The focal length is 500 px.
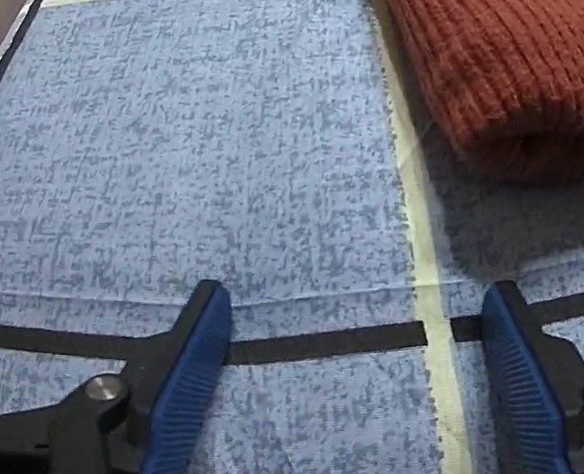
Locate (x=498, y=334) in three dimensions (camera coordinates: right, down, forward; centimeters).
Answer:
(4.4, 2.2, 10.1)

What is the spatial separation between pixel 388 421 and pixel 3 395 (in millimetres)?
98

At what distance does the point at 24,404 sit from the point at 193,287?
57 mm

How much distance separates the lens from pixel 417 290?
122 millimetres

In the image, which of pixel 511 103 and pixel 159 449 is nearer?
pixel 159 449

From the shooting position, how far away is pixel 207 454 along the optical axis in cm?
10.6

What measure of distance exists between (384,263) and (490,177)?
4.3 cm

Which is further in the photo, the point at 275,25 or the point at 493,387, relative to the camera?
the point at 275,25

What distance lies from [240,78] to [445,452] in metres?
0.13

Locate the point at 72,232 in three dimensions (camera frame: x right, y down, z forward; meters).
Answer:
(-0.064, 0.001, 0.137)

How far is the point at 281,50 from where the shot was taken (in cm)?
16.9

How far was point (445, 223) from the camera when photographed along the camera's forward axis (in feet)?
0.43

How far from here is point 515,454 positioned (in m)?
0.10

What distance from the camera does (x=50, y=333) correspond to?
122 mm

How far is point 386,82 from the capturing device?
0.16 m

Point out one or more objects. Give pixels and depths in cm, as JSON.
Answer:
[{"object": "rust-red knitted sweater", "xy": [573, 7], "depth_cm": 11.5}, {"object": "blue checked tablecloth", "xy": [213, 120], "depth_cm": 15.5}]

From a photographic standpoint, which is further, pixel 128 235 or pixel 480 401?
pixel 128 235

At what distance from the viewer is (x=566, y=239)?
4.92 inches
